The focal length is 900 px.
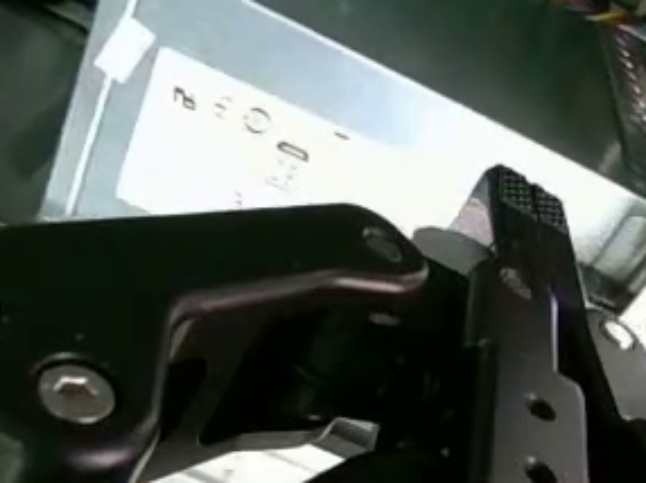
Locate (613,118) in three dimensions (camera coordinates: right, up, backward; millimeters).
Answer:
(80, 34, -239)

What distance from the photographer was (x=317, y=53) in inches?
7.97

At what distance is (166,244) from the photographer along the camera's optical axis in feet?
0.32

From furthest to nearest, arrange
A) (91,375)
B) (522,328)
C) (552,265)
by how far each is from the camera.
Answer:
(552,265)
(522,328)
(91,375)

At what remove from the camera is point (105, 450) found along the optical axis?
7.1cm

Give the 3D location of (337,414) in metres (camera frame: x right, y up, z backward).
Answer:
(0.002, -0.021, -0.110)

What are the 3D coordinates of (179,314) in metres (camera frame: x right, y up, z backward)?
(-0.014, -0.007, -0.089)

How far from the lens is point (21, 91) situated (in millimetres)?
318

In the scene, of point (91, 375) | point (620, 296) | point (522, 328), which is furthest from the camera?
point (620, 296)

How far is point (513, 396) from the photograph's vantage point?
90mm

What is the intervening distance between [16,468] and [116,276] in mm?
25

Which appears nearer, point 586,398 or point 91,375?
point 91,375

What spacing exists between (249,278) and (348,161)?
120 mm

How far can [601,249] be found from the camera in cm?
21.2

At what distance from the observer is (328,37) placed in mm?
201

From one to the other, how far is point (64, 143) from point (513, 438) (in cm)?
16.9

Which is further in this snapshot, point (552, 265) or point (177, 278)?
point (552, 265)

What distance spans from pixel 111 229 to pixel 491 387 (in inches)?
1.66

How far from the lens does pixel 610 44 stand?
0.989 feet

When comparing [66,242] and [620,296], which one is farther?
[620,296]

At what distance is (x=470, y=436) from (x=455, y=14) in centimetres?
19.1

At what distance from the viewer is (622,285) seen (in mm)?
212
